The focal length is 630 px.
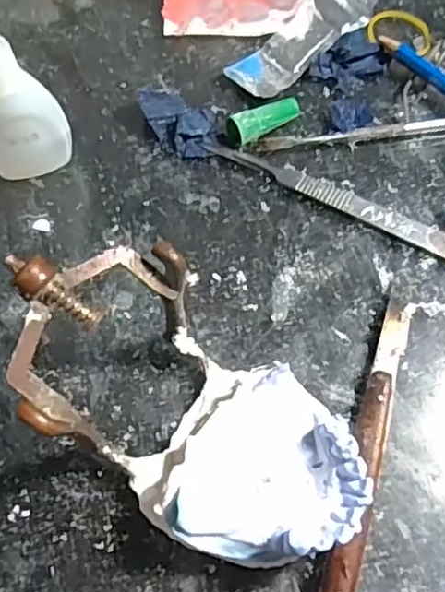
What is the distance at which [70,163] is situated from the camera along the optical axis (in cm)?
27.1

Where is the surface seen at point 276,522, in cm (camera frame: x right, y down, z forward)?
(1.7, 6.9, 19.5)

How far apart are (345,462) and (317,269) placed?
83 millimetres

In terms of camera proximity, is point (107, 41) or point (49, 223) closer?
point (49, 223)

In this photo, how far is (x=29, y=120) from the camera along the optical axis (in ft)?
0.787

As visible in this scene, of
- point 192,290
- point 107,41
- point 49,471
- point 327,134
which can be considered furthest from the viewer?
point 107,41

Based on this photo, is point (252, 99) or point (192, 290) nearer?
point (192, 290)

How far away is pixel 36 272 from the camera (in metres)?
0.179

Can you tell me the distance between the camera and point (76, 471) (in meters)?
0.218

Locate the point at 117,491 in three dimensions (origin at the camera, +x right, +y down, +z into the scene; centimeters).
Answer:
(-3.5, 6.5, 21.5)

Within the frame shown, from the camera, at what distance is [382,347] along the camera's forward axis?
23.0 centimetres

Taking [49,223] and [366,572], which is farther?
[49,223]

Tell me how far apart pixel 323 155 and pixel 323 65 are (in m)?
0.049

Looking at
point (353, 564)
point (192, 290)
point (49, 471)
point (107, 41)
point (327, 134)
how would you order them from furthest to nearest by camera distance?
point (107, 41) → point (327, 134) → point (192, 290) → point (49, 471) → point (353, 564)

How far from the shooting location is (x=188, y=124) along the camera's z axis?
0.269 meters

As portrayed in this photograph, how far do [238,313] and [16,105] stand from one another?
0.114 metres

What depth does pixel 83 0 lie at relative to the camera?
1.028ft

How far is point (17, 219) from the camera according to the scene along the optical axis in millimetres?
259

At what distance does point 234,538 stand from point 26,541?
0.228 ft

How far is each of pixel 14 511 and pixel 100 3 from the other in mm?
241

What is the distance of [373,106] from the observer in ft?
0.930

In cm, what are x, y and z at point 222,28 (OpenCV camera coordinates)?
(0.0, -13.2, 30.1)

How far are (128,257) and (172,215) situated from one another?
0.071 meters
